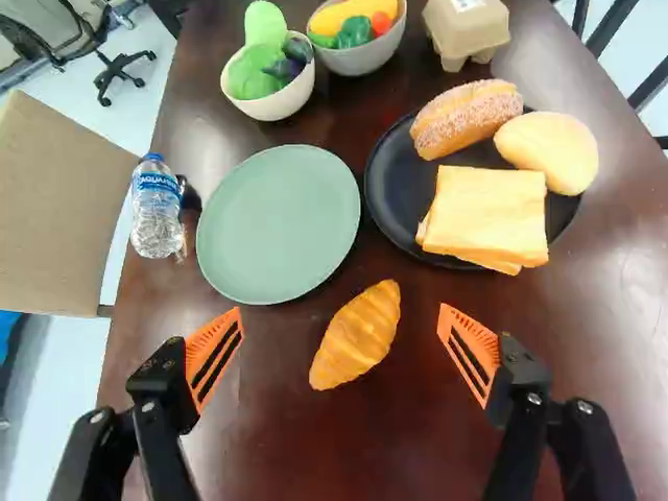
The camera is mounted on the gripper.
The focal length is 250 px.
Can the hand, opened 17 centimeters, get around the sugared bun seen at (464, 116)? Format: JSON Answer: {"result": true}
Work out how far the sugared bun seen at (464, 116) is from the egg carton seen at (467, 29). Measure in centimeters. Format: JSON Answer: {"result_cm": 15.6}
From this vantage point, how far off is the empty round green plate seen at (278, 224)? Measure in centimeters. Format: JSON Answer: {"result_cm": 37.1}
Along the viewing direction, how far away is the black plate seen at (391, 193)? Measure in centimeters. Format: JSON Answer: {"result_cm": 33.9}
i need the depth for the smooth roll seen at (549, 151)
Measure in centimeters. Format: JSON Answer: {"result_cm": 26.3}
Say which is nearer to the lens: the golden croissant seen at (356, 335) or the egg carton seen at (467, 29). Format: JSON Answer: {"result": "golden croissant"}
